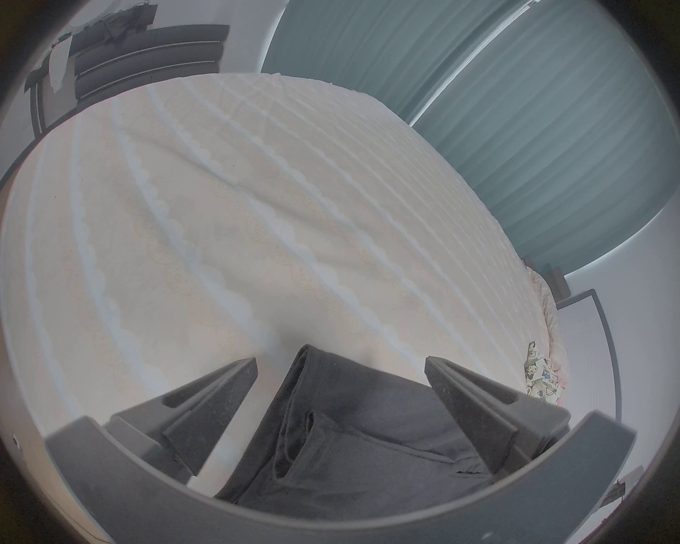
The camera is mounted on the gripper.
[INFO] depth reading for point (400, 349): 17.5 cm
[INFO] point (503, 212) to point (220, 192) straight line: 166.9 cm
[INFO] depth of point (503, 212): 105.8 cm
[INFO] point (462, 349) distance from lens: 22.6 cm
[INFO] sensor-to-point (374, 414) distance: 11.4 cm
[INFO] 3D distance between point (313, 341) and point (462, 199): 72.2 cm
